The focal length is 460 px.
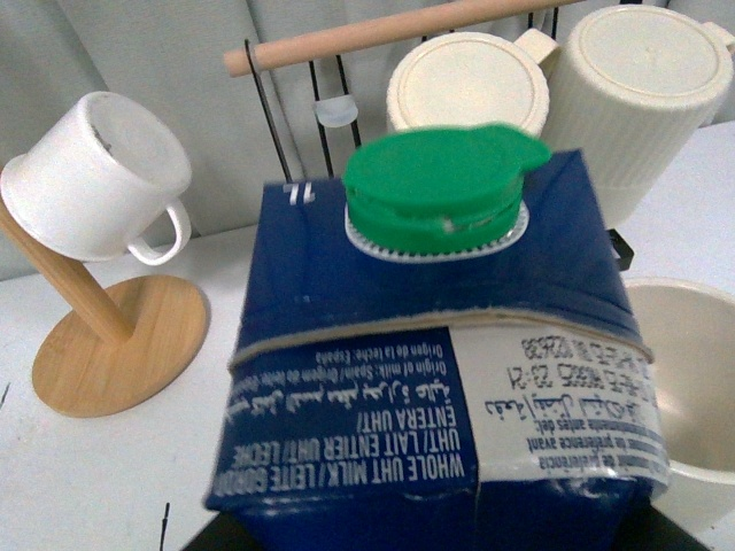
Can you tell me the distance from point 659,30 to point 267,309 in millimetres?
241

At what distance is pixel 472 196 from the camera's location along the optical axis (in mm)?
72

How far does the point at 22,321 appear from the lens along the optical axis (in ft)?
1.264

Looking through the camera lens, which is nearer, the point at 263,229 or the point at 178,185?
the point at 263,229

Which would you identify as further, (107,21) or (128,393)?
(128,393)

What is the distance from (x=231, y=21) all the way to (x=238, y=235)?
188 mm

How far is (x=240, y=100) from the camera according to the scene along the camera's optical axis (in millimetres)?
320

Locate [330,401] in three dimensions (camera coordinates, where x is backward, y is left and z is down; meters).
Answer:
(-0.062, 0.005, 0.016)

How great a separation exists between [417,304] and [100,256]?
0.246 metres

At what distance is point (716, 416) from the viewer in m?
0.223

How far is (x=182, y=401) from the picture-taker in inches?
11.96

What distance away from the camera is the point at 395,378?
63 mm

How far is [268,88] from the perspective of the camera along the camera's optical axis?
1.047ft

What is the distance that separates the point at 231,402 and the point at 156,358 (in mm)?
283

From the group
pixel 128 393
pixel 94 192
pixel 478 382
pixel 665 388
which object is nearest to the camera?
pixel 478 382

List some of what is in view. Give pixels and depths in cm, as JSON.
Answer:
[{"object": "small white mug", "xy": [97, 175], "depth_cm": 21.9}]

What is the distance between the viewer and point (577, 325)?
6.6cm

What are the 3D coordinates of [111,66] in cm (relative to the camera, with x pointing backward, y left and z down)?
(-28.6, 16.1, -13.6)
